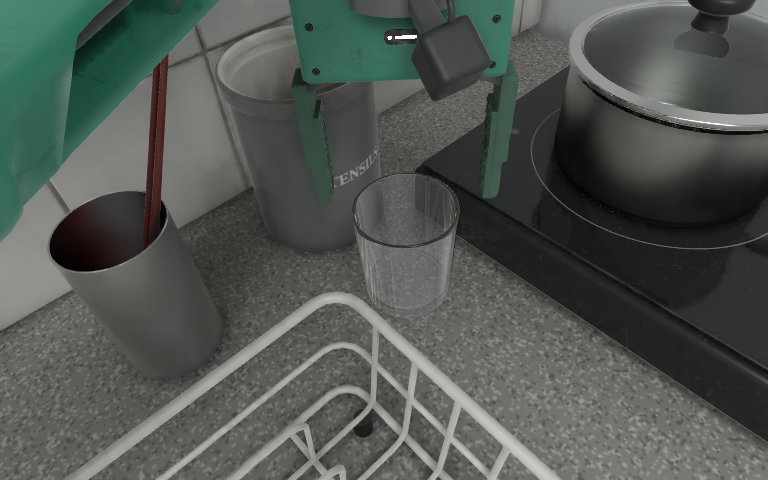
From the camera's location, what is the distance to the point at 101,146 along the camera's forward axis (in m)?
0.421

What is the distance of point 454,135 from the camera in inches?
23.55

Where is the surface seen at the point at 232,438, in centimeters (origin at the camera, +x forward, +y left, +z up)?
(37.0, 10.6, -13.9)

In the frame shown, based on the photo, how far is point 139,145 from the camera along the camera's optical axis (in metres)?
0.442

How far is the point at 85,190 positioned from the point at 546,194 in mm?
376

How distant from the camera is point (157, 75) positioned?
1.010 feet

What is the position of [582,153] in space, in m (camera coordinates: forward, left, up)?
(0.404, -0.152, 0.066)

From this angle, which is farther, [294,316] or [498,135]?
[498,135]

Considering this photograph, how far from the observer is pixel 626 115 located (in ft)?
1.162

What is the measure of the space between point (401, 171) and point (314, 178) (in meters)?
0.216

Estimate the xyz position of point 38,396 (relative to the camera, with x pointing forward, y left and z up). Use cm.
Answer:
(40.1, 26.3, -11.9)

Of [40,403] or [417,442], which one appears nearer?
[417,442]

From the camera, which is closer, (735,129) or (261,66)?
(735,129)

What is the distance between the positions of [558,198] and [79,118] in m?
0.372

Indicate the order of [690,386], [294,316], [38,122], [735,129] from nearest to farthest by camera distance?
[38,122]
[294,316]
[735,129]
[690,386]

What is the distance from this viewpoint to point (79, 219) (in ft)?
1.161

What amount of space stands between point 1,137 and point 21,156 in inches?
0.57

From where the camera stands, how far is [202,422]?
1.245 feet

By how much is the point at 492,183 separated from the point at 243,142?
201mm

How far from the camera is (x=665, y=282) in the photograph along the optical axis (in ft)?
1.188

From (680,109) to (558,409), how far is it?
21.5 centimetres

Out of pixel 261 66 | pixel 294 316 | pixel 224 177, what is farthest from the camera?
pixel 224 177

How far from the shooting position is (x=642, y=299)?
35.8 centimetres
